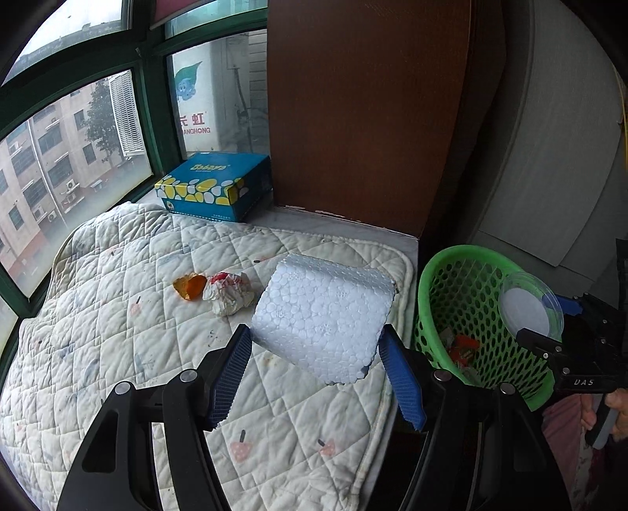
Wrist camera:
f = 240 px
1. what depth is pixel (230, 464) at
about 180 mm
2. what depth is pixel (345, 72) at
about 263 mm
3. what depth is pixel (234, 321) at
about 303 mm
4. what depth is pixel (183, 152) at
about 658 mm
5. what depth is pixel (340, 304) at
about 111 mm
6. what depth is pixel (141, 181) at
about 586 mm
